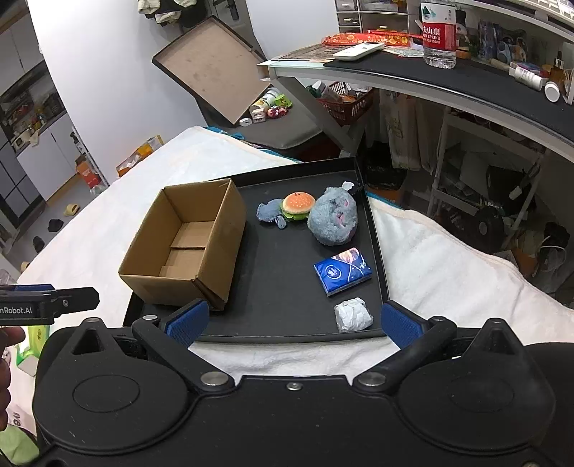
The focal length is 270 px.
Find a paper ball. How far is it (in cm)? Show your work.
Position in the image: (353, 315)
Edges: (335, 321), (368, 311)
Size in pixels = sqrt((368 - 335)**2 + (321 - 311)**2) = 34 px
True size ~ 4.3 cm
Depth = focal length * true size / size in pixels = 270 * 4.3 / 34 = 34.1 cm
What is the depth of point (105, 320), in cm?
39.7
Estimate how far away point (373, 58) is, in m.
0.394
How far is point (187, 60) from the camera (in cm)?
75.6
